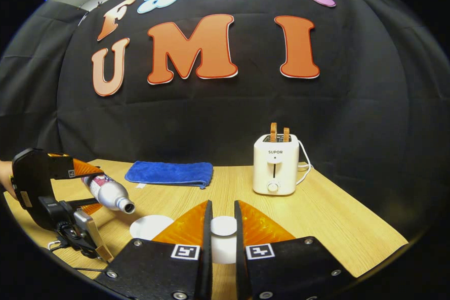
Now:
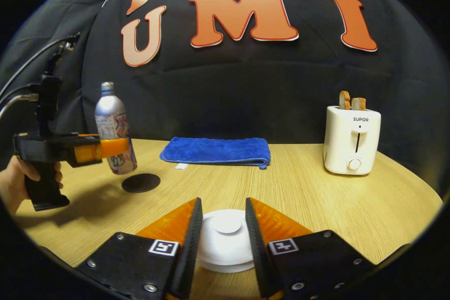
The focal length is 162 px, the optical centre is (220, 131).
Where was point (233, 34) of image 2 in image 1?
[181, 72]
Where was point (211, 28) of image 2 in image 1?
[164, 66]
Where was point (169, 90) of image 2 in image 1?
[131, 120]
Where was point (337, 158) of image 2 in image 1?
[259, 182]
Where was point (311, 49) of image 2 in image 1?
[249, 83]
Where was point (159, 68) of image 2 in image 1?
[123, 100]
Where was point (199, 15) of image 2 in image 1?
[155, 52]
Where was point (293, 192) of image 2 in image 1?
[218, 208]
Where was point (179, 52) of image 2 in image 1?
[139, 86]
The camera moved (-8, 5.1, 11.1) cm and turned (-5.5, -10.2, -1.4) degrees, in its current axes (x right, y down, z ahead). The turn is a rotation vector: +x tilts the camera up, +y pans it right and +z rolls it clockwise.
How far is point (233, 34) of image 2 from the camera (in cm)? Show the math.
Match in image 1: (181, 72)
Lens distortion: too large to triangulate
Depth by eye ≈ 44.0 cm
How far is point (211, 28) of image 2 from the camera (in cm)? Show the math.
Match in image 1: (164, 66)
Lens distortion: too large to triangulate
Depth by eye ≈ 45.1 cm
